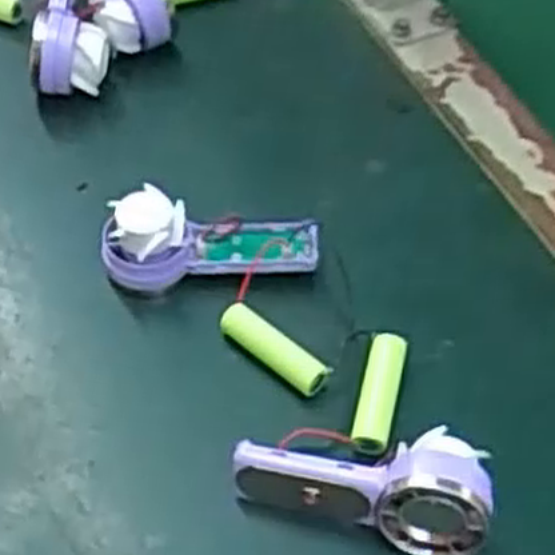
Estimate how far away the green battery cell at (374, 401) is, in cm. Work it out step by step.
Edge pixels: (391, 333), (366, 452)
Actual span ≈ 4.9 cm
Span in pixels = sqrt((391 - 366)^2 + (452 - 333)^2) = 122 px
Focal length ≈ 1070 px
Distance = focal length * actual span / span in pixels = 1070 * 4.9 / 122 = 43.0 cm
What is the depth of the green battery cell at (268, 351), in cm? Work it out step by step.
Edge pixels: (224, 311), (323, 388)
Actual span ≈ 5.2 cm
Span in pixels = sqrt((323 - 224)^2 + (388 - 311)^2) = 125 px
Distance = focal length * actual span / span in pixels = 1070 * 5.2 / 125 = 44.5 cm
